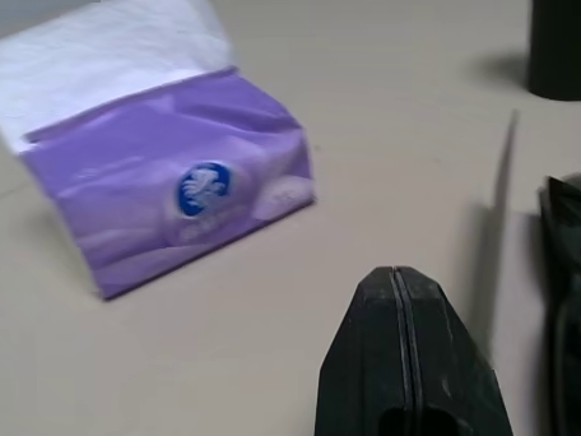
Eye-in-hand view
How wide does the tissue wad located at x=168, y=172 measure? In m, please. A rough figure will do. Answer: 0.11 m
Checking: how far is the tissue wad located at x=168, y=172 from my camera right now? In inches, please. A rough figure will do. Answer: 9 in
